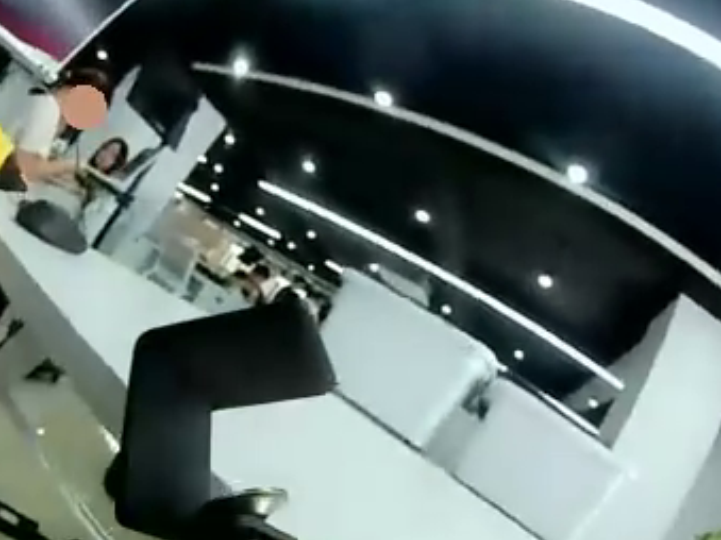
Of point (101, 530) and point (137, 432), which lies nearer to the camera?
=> Point (137, 432)
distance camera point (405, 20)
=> 289.2cm
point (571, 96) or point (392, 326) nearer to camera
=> Point (392, 326)
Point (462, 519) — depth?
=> 42.6cm
